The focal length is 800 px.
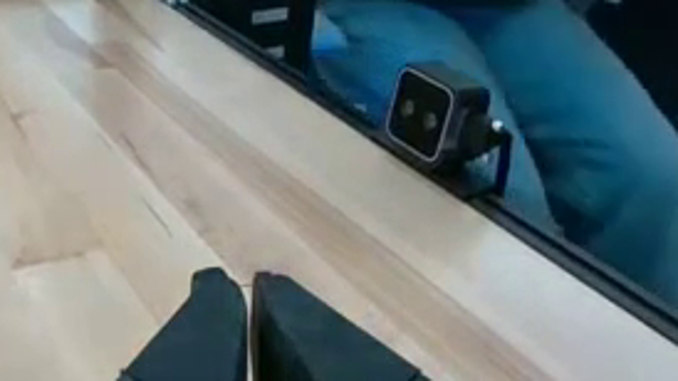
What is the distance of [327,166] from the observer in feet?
1.512

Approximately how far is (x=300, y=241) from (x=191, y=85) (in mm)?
190

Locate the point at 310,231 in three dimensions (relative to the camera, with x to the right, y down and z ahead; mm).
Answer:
(-16, 20, 403)

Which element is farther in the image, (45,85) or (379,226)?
(45,85)

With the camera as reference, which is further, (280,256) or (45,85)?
(45,85)

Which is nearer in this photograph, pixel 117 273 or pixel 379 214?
pixel 117 273

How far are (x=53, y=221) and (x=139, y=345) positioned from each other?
0.099m

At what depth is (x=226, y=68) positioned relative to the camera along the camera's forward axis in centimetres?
56.8

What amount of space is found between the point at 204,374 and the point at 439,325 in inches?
11.33

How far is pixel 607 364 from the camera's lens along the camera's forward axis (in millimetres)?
349

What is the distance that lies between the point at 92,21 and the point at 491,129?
0.349 meters

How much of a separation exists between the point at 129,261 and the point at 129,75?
0.720ft

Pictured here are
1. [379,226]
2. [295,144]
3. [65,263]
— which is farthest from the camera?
[295,144]

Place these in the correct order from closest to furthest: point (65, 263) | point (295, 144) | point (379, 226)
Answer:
point (65, 263) < point (379, 226) < point (295, 144)

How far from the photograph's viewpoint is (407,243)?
0.403 metres

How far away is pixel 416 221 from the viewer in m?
0.423

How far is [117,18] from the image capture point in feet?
2.096

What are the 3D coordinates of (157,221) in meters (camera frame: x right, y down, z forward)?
(-0.091, 0.015, 0.391)

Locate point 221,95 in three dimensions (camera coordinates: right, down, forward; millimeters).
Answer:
(-79, -64, 529)

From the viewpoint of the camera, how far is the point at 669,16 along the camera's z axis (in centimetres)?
248.1

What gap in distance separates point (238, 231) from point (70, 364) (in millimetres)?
120

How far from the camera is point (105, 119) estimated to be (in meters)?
0.477

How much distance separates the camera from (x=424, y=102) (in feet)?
1.478
